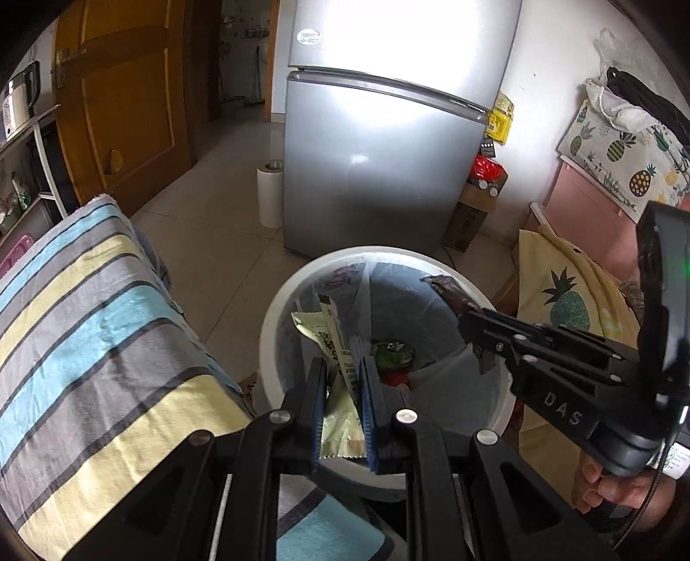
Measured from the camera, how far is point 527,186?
35.73 inches

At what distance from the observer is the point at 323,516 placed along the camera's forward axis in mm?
101

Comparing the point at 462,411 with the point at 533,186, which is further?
the point at 533,186

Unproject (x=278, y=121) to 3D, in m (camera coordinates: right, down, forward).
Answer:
(-0.585, -1.635, 2.029)

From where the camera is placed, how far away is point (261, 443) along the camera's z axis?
6.4cm

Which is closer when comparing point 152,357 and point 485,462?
point 485,462

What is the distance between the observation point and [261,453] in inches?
2.38

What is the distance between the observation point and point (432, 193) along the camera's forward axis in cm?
59.8

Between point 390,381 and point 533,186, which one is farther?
point 533,186

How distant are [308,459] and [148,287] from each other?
19.8 cm

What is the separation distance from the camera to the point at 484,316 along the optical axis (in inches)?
5.89

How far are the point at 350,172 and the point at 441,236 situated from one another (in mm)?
303

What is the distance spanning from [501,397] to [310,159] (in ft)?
2.13

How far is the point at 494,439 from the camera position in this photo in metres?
0.06

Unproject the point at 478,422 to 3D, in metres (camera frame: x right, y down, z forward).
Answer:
(0.130, 0.118, 0.206)

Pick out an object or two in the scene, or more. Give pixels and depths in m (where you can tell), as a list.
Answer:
- striped cloth [86,328]
- silver fridge [388,164]: 0.572 m
- pale green wrapper [327,341]: 0.118 m
- paper roll [269,194]: 0.892 m
- wooden door [125,99]
- white trash bin [297,285]: 0.246 m

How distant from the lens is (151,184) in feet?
3.40

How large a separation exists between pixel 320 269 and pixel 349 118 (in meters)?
0.45
